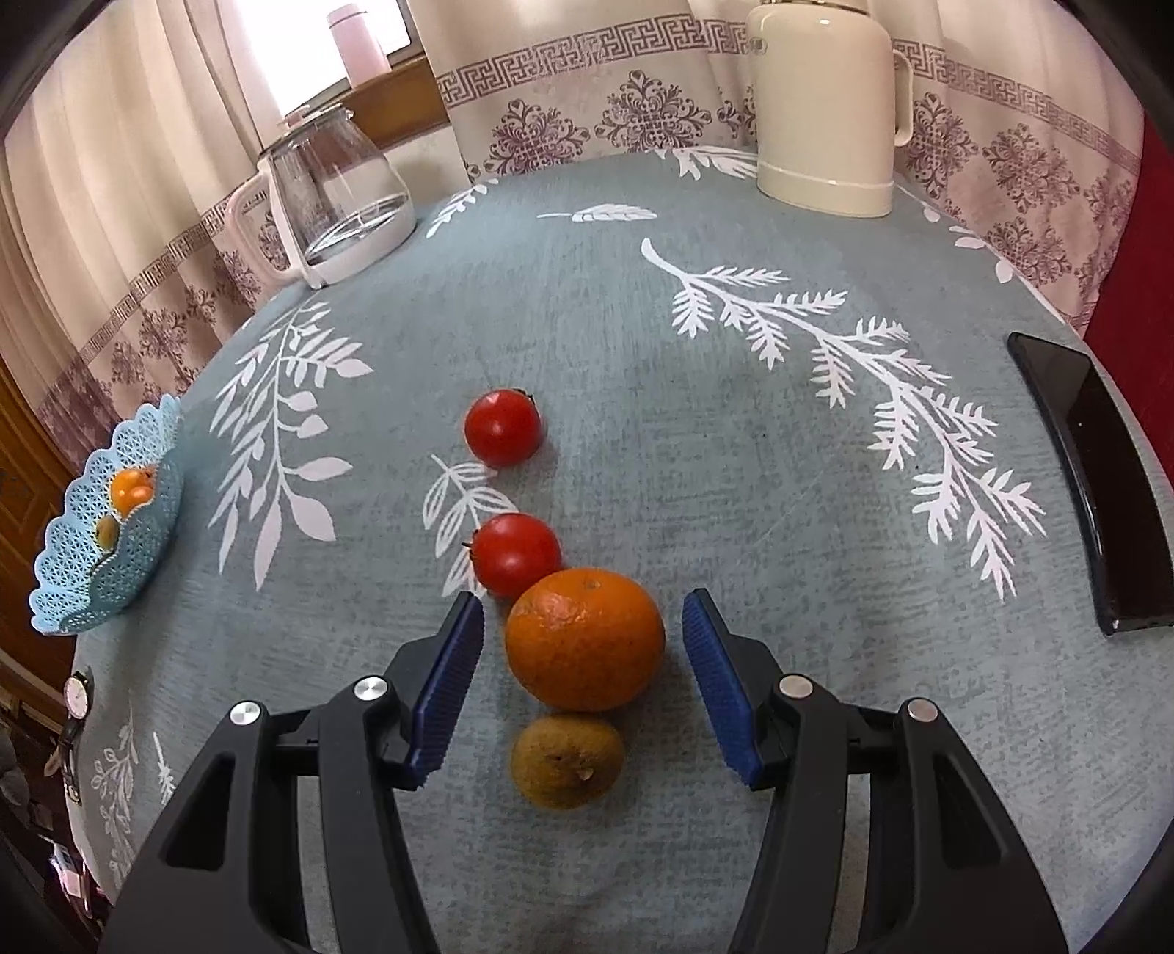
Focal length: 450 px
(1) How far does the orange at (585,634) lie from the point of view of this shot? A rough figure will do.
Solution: I'd say 10 centimetres.
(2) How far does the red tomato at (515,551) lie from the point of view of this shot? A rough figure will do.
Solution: I'd say 13 centimetres.
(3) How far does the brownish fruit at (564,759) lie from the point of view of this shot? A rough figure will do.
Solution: I'd say 9 centimetres.
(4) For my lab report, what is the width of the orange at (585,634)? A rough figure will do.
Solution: That'd be about 4 centimetres.
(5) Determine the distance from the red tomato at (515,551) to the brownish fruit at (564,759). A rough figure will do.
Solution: 6 centimetres
